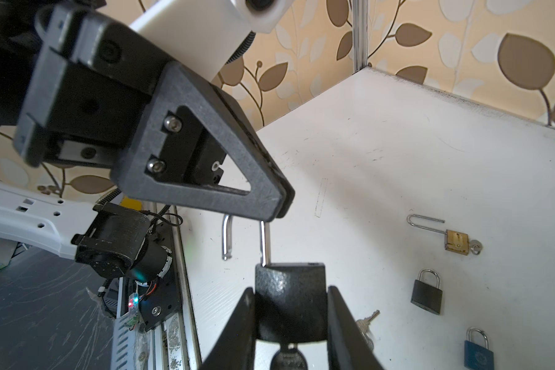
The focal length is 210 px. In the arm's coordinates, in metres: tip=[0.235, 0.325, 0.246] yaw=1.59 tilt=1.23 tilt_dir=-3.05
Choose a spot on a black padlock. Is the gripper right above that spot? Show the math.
Black padlock: at (289, 308)
Going straight down, the gripper lands at: (289, 298)
Offset right in the image ~ 0.002 m
Offset up in the image ~ -0.005 m
Image right, in the arm's axes = (cos(yaw), sin(yaw)) = (cos(1.59), sin(1.59)) = (-0.019, 1.000)
Image up, in the arm's axes = (-sin(yaw), cos(yaw)) = (-1.000, -0.019)
Move = offset right * image right + offset up * image up = 0.002 * (-0.019, 1.000) + (-0.005) * (-1.000, -0.019) = (0.005, 0.002) m
New position = tip + move = (0.235, 0.325) + (0.005, 0.002) = (0.240, 0.327) m
Length of the move = sqrt(0.005**2 + 0.002**2) = 0.005 m
Lined up (within 0.02 m)? 0.005 < 0.02, so yes
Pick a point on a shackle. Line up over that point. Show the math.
Shackle: at (265, 240)
Going straight down, the gripper lands at: (289, 298)
Offset right in the image ~ -0.010 m
Offset up in the image ~ 0.022 m
Image right, in the arm's axes = (cos(yaw), sin(yaw)) = (cos(1.59), sin(1.59)) = (-0.019, 1.000)
Image up, in the arm's axes = (-sin(yaw), cos(yaw)) = (-1.000, -0.019)
Move = offset right * image right + offset up * image up = -0.010 * (-0.019, 1.000) + 0.022 * (-1.000, -0.019) = (-0.022, -0.010) m
New position = tip + move = (0.235, 0.325) + (-0.022, -0.010) = (0.213, 0.315) m
Length of the move = sqrt((-0.022)**2 + (-0.010)**2) = 0.024 m
Lined up already (within 0.02 m)? 0.024 >= 0.02, so no
